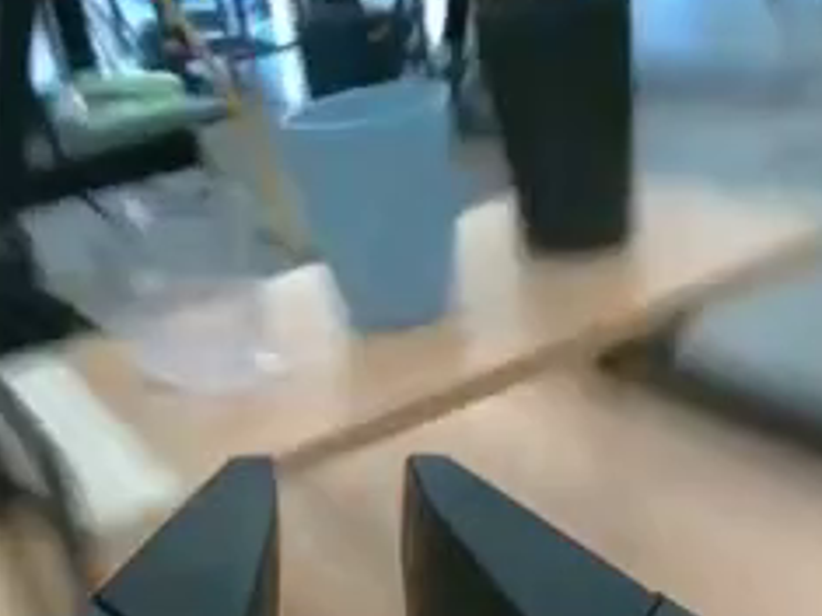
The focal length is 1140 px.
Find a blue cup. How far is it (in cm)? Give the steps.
Location: (362, 138)
Edges: (307, 220), (459, 195)
Apparent span = sqrt((459 - 307)^2 + (220 - 195)^2) = 154 px
Actual span: about 7.3 cm
Depth = focal length * actual span / apparent span = 1140 * 7.3 / 154 = 54.0 cm
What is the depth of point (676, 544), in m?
0.609
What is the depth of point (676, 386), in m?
0.779
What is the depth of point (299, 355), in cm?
54.6
